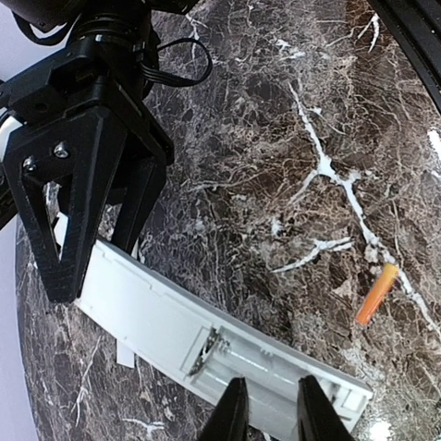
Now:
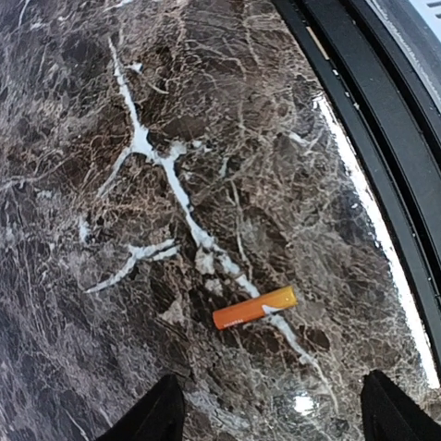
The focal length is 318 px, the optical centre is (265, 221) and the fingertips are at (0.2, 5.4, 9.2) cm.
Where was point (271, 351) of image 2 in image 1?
[409, 319]
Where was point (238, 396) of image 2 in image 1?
[381, 352]
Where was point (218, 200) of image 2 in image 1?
[383, 212]
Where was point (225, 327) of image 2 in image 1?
[380, 300]
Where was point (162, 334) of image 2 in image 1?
[332, 304]
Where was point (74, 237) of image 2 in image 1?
[266, 230]
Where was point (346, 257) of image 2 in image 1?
out of view
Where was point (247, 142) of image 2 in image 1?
[403, 175]
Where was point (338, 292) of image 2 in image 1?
out of view
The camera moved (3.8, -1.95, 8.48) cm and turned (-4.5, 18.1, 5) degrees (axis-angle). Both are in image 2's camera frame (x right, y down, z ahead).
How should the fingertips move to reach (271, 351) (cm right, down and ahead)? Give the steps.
Match in image 1: (409, 319)
Lens distortion: large, but it mostly cancels out here
Corrected for the turn = (409, 319) rotated by (4.5, -18.1, -5) degrees = (304, 278)
Disparity in y = 278 - 351 = -73 px
Pixels from centre = 278 - 221 = 57 px
Depth = (focal length * move down - pixels from centre * move ahead) / disparity = (318 * (-1.95) - 57 * 8.48) / (-73) = (-620.1 - 483.36) / (-73) = -1103.46 / (-73) = 15.1 cm
Right of the camera ~ 0.3 cm
Down from the camera ~ 6.6 cm
From the fingertips = (right, down, depth) - fingertips = (0.3, 6.6, 15.1) - (0.2, 5.4, 9.2) = (0.1, 1.2, 5.9) cm
Between the fingers? no
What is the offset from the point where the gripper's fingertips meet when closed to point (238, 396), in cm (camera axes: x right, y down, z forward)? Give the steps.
Match in image 1: (381, 352)
Lens distortion: large, but it mostly cancels out here
Corrected for the turn = (381, 352) rotated by (4.5, -18.1, -5) degrees = (283, 311)
Disparity in y = 311 - 396 = -85 px
Pixels from centre = 311 - 221 = 90 px
Depth = (focal length * move down - pixels from centre * move ahead) / disparity = (318 * (-1.95) - 90 * 8.48) / (-85) = (-620.1 - 763.2) / (-85) = -1383.3 / (-85) = 16.3 cm
Right of the camera ~ -1.5 cm
Down from the camera ~ 10.1 cm
From the fingertips = (right, down, depth) - fingertips = (-1.5, 10.1, 16.3) - (0.2, 5.4, 9.2) = (-1.7, 4.7, 7.1) cm
Between the fingers? no
